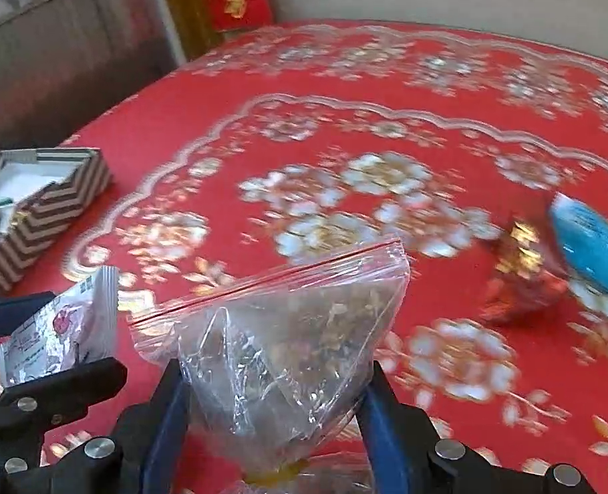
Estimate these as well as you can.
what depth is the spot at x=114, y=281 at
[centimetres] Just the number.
17.4
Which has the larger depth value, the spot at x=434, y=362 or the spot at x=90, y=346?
spot at x=434, y=362
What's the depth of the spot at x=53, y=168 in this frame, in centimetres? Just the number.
37.3
